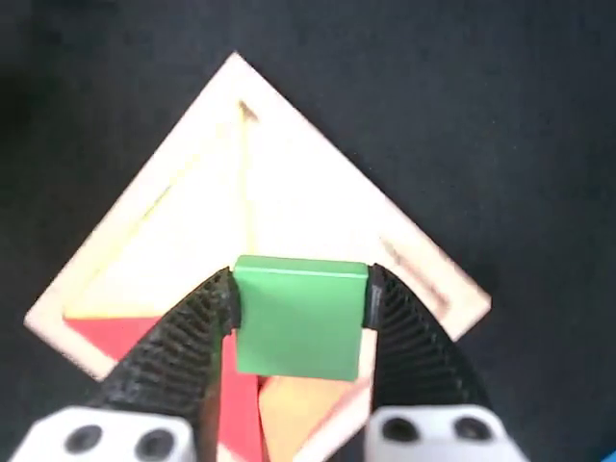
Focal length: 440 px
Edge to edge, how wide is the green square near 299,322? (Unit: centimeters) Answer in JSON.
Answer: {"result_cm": 3.5}
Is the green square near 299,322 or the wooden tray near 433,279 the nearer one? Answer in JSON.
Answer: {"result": "green square"}
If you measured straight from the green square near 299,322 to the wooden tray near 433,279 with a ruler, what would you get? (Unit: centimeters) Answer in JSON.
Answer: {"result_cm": 5.9}
